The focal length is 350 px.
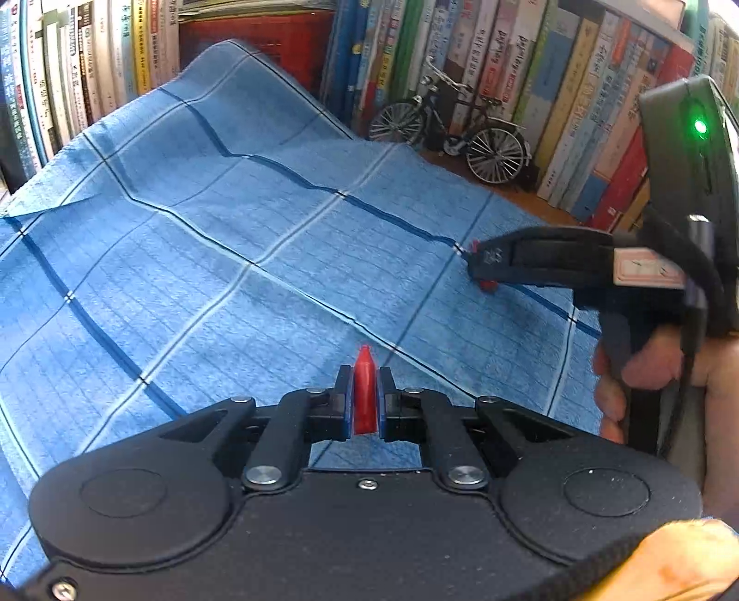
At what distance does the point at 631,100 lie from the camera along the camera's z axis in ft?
0.712

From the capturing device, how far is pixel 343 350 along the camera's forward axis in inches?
7.84

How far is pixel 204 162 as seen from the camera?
298mm

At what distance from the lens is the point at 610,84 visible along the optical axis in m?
0.220

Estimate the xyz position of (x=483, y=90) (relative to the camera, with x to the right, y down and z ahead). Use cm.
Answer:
(11.7, -20.5, 29.5)

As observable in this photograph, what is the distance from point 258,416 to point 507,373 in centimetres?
16.5

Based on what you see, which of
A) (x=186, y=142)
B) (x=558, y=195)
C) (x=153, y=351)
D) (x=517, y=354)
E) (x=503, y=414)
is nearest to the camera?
(x=503, y=414)

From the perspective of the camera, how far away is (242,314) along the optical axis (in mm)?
206

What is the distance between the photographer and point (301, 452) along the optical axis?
2.79 inches

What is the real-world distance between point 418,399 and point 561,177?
0.328 meters

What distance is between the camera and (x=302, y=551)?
0.137ft

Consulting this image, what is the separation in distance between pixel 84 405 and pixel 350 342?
176 millimetres

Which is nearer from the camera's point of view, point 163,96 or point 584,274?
point 584,274

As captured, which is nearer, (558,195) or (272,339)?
(272,339)

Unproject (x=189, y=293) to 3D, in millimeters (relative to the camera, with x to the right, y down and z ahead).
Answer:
(-118, 0, 210)

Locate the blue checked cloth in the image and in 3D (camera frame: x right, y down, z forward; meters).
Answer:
[208, 278], at (-0.108, -0.010, 0.219)

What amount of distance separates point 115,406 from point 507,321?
0.853ft

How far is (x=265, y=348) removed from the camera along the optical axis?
7.65 inches
